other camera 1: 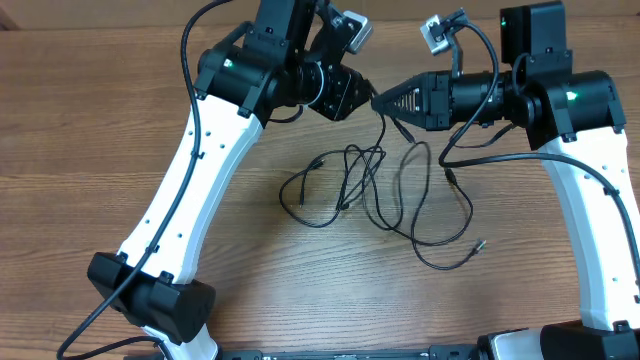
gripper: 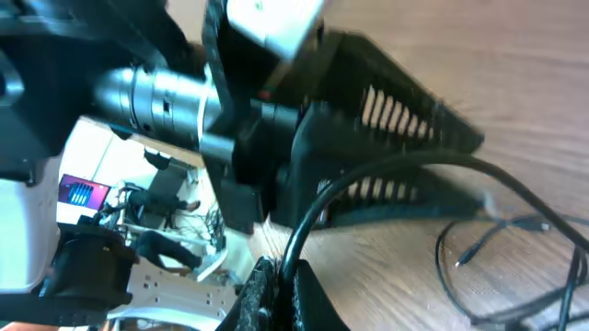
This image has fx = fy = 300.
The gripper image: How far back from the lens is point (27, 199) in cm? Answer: 19 cm.
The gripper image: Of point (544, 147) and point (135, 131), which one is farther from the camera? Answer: Point (544, 147).
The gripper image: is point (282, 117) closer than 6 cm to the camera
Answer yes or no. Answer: No.
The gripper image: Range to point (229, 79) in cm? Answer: 12 cm.
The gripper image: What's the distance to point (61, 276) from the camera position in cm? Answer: 30 cm.
